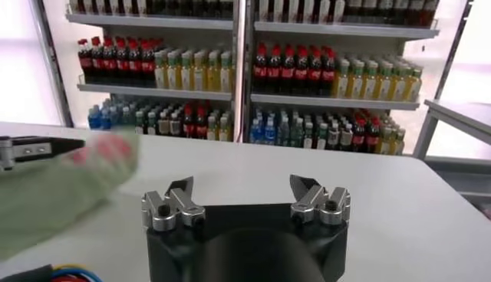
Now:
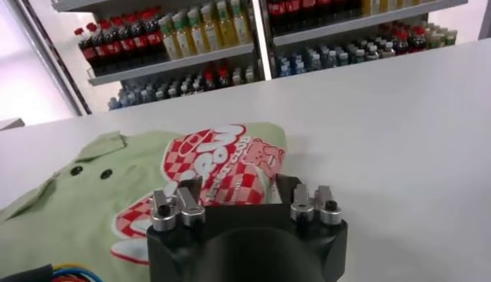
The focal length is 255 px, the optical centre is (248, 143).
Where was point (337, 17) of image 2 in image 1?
[309, 91]
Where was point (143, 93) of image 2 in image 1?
[124, 109]
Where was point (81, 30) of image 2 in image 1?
[85, 41]
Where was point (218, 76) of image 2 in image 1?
[196, 112]
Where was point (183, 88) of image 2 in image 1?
[162, 115]
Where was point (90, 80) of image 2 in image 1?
[78, 85]
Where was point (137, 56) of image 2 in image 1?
[129, 77]
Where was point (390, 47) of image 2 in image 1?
[350, 129]
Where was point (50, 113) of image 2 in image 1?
[34, 101]
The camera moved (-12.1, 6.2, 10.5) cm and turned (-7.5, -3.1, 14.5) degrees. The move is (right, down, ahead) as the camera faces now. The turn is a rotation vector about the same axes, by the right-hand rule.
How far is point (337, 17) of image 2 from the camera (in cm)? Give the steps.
In image 1: (309, 91)
Lens distortion: small
With the camera's turn undone = (309, 91) rotated by (7.5, 3.1, -14.5) degrees = (306, 38)
Shift in x = 306 - 337 = -31 px
Pixels from centre = 306 - 248 = 58 px
Depth = (focal length * move right - pixels from centre * move ahead) / shift = (255 * (-12.1) - 58 * 10.5) / (-31) = (-3085.5 - 609) / (-31) = -3694.5 / (-31) = 119.2 cm
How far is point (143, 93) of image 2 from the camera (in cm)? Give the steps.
In image 1: (124, 109)
Lens distortion: small
With the camera's turn undone = (124, 109) rotated by (7.5, 3.1, -14.5) degrees = (130, 107)
Shift in y = 107 - 93 = 14 px
Pixels from centre = 107 - 143 = -36 px
Depth = (focal length * move down - pixels from centre * move ahead) / shift = (255 * 6.2 - (-36) * 10.5) / 14 = (1581 - (-378)) / 14 = 1959 / 14 = 139.9 cm
